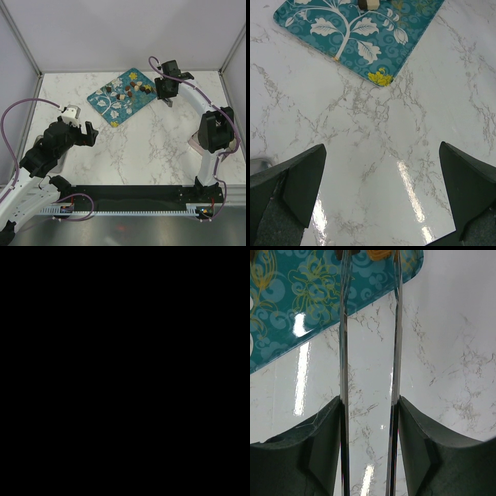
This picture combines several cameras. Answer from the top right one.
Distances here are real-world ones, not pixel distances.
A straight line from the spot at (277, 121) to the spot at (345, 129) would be 11.9 cm long.
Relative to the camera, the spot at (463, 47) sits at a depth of 45.7 cm.
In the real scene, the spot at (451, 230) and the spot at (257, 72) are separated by 45.7 cm, point to point.
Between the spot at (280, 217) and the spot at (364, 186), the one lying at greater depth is the spot at (364, 186).
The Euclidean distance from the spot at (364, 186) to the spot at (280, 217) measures 27.5 cm.
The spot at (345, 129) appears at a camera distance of 37.2 cm.
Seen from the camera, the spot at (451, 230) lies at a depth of 35.3 cm.
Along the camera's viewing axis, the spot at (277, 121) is 36.0 cm out.
